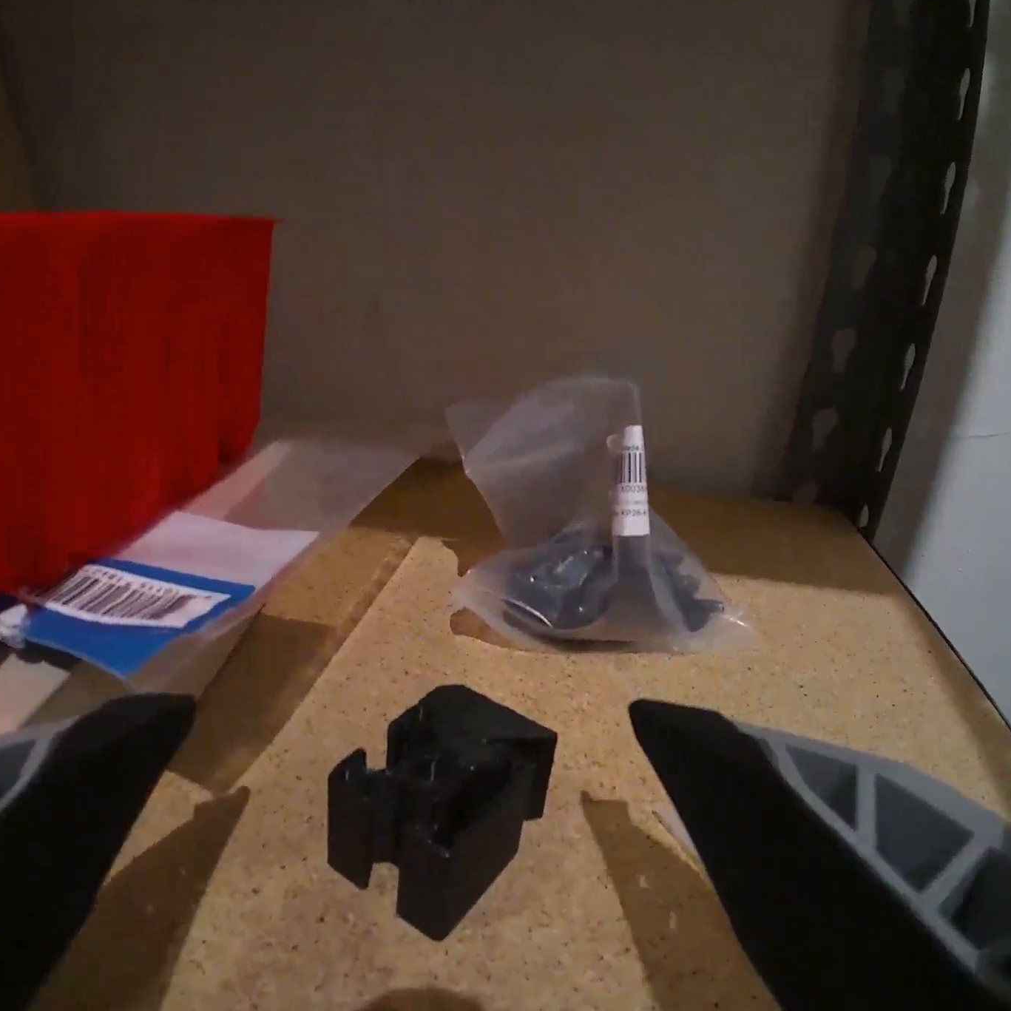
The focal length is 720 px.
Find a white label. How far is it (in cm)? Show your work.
Position in the image: (631, 467)
Endpoints: (631, 425), (631, 536)
Apparent size = 536 − 425 = 111 px
True size ≈ 3.1 cm
Depth = focal length × true size ÷ apparent size = 720 × 3.1 ÷ 111 = 20.1 cm
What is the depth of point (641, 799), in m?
0.17
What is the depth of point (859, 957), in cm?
6.2
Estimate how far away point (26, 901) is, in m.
0.07
